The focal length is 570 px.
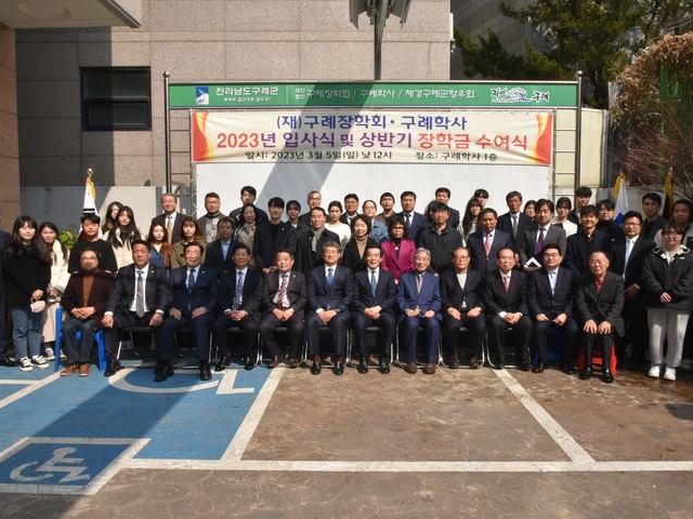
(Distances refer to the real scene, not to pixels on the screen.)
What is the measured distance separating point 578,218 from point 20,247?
6.62m

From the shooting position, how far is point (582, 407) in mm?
4837

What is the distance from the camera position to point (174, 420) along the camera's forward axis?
4.58 metres

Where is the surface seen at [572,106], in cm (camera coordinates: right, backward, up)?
(312, -781, 212)

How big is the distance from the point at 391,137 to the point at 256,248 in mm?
2524

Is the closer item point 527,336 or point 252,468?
point 252,468

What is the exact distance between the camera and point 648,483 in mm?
3447

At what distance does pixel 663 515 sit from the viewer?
10.1 feet

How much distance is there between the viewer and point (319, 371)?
19.3 feet

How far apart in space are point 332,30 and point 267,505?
966 centimetres

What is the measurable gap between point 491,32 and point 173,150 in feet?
36.5

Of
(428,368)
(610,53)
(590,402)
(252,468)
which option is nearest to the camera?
(252,468)

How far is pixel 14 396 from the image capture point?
5233 millimetres

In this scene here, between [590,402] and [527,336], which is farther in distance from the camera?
[527,336]

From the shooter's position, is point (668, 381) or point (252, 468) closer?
point (252, 468)

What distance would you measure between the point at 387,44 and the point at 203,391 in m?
8.10

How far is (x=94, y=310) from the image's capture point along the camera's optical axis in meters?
6.04

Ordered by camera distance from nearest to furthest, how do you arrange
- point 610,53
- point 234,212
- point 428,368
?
point 428,368
point 234,212
point 610,53

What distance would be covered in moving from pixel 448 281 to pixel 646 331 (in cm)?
214

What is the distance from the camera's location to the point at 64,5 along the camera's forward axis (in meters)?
7.68

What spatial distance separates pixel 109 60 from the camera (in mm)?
10987

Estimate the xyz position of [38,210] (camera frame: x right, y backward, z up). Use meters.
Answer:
(-5.93, -11.04, 0.95)

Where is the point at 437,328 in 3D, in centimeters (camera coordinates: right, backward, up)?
(96, -595, -72)
